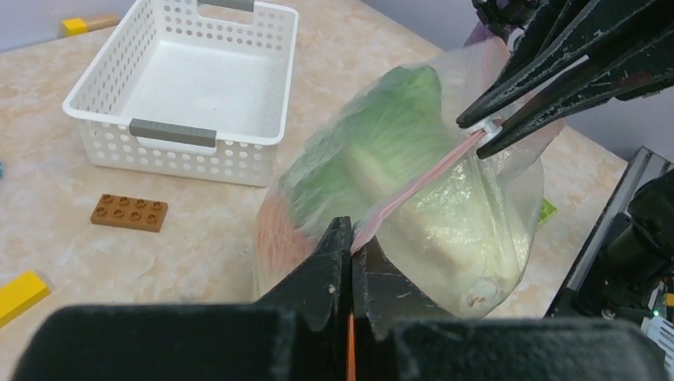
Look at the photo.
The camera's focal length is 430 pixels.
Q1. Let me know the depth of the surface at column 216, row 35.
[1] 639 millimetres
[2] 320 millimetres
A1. [1] 639 millimetres

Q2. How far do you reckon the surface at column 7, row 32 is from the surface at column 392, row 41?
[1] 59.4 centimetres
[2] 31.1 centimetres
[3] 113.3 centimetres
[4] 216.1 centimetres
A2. [1] 59.4 centimetres

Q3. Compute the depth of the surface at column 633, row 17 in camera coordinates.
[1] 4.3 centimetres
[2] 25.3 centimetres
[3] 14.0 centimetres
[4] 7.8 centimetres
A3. [3] 14.0 centimetres

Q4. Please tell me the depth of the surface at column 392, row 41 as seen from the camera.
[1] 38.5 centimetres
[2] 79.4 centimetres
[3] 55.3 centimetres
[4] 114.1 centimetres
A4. [2] 79.4 centimetres

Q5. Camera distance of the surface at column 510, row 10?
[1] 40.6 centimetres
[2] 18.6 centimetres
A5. [1] 40.6 centimetres

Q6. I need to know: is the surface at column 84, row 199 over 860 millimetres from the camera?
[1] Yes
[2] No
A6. [2] No

